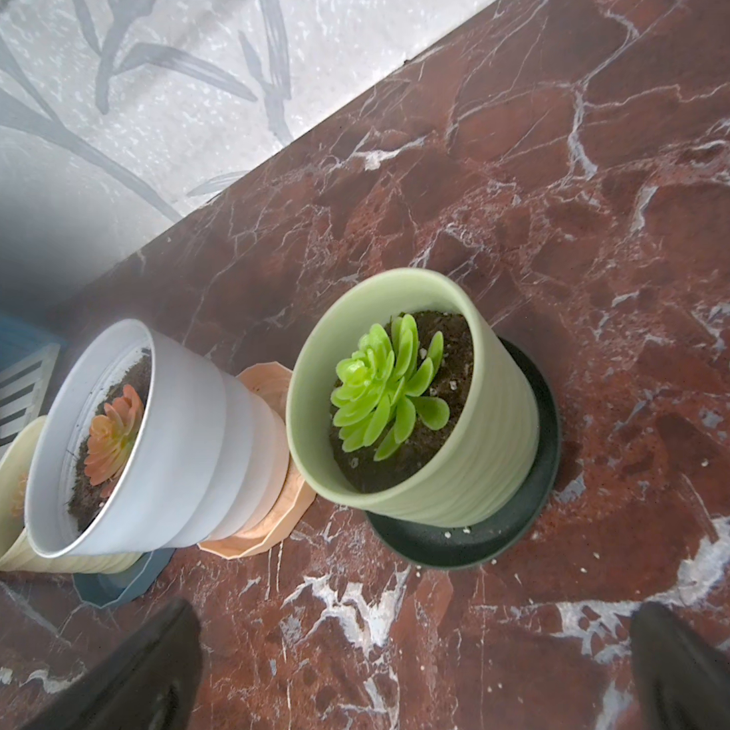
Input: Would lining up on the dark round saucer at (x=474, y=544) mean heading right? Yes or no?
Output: Yes
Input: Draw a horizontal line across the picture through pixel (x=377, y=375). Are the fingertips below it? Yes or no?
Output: Yes.
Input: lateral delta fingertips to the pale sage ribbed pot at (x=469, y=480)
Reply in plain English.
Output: The left/right displacement of the pale sage ribbed pot at (x=469, y=480) relative to the tool tip is 22mm right.
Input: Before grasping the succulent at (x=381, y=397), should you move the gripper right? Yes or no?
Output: No
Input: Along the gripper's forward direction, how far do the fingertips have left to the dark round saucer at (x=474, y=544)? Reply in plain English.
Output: Looking down the gripper's axis, the fingertips are behind the dark round saucer at (x=474, y=544) by 114mm.
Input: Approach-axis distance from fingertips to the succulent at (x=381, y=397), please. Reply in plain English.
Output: For the fingertips to be even with the succulent at (x=381, y=397), the arm must advance 113mm.
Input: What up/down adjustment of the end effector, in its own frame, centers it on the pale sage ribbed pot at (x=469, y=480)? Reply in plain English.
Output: The up/down move of the end effector in its own frame that lines it up with the pale sage ribbed pot at (x=469, y=480) is 36mm down.
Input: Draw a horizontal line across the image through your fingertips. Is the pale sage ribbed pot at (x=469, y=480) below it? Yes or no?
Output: No.
